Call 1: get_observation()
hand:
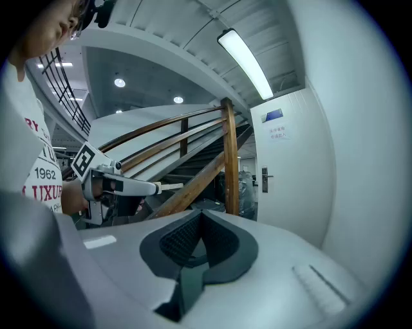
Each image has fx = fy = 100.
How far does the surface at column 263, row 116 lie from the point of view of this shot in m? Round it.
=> The camera is 1.2 m from the surface at column 263, row 116.
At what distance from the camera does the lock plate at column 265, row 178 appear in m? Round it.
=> Around 1.2 m.
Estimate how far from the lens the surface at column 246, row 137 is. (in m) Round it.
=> The depth is 2.3 m.
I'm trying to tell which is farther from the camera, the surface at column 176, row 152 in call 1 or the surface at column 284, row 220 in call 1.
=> That would be the surface at column 176, row 152 in call 1.
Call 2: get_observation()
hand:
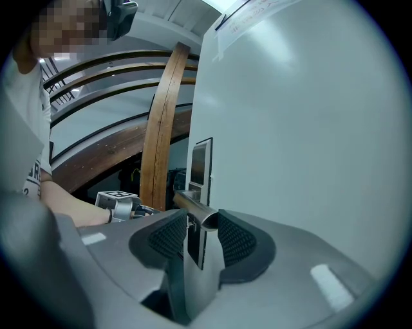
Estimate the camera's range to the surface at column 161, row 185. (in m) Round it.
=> About 0.6 m.
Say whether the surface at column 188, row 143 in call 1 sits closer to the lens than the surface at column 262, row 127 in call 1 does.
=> nope
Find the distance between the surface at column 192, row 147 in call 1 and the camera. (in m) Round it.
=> 2.9 m or so.
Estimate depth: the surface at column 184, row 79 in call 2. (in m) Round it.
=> 0.7 m.
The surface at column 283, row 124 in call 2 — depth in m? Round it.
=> Maybe 0.1 m.
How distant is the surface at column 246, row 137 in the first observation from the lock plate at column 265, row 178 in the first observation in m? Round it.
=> Roughly 1.4 m in a straight line.
